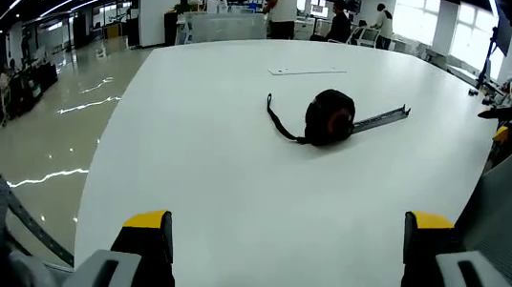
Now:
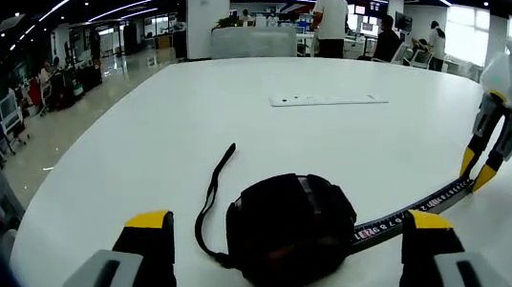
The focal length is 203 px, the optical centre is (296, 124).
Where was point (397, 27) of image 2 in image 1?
[347, 8]
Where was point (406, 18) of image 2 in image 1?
[355, 0]
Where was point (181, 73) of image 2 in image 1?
[176, 55]
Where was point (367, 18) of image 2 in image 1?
[317, 0]
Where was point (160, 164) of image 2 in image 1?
[224, 110]
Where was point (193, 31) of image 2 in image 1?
[146, 18]
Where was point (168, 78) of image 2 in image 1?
[167, 59]
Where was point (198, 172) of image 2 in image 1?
[255, 110]
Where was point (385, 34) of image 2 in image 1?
[338, 17]
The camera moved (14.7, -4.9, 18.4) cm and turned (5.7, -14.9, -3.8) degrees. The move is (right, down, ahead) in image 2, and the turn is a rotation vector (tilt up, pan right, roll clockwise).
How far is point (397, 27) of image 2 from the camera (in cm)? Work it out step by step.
Match in image 1: (347, 8)
Lens distortion: too large to triangulate
Depth ≈ 401.1 cm
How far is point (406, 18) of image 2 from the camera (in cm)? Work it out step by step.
Match in image 1: (355, 0)
Lens distortion: too large to triangulate
Depth ≈ 400.8 cm
